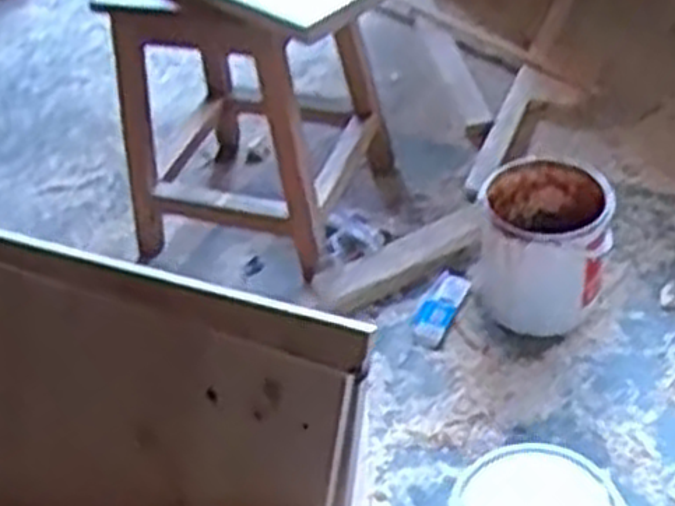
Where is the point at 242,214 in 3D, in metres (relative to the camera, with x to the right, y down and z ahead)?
(-0.155, -0.063, 1.714)

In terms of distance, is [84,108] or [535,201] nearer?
[535,201]

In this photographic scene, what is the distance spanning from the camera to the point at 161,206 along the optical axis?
1.795 m

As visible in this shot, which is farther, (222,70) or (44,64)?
(44,64)

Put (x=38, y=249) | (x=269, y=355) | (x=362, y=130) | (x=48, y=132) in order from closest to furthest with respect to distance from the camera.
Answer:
(x=269, y=355) → (x=38, y=249) → (x=362, y=130) → (x=48, y=132)

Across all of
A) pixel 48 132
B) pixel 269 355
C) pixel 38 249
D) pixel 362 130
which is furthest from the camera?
pixel 48 132

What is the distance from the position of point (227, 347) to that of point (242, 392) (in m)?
0.068

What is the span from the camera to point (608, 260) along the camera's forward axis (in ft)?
5.343

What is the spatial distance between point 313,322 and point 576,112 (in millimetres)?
920

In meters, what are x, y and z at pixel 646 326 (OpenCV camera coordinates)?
(0.452, 0.108, 1.541)

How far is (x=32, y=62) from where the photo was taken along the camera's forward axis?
2.327 metres

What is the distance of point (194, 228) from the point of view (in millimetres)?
1794

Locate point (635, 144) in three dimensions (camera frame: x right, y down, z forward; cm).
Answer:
(50.8, -18.5, 179.7)

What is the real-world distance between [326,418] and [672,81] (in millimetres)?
1175

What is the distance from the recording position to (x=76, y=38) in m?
2.335

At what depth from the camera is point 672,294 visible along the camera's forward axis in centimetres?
157.9

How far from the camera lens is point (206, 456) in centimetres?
121.6

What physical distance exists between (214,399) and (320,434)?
138 millimetres

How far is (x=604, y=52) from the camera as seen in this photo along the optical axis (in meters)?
2.045

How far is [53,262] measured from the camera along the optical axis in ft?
4.680

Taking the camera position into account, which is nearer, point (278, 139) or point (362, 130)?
point (278, 139)

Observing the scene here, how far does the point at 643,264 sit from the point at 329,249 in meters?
0.487

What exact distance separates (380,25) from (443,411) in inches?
32.35
